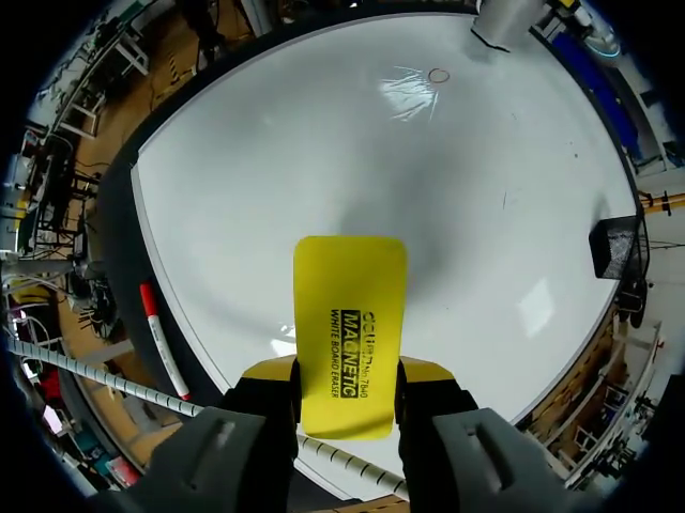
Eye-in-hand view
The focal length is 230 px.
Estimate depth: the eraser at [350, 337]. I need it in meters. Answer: 0.096 meters
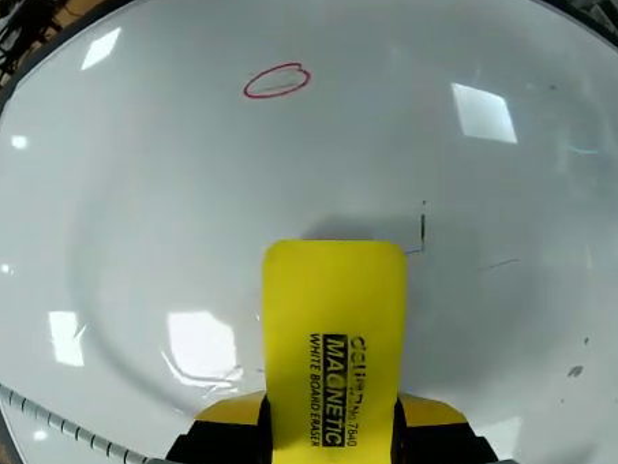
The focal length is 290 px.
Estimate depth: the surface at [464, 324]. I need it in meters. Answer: 0.118 meters
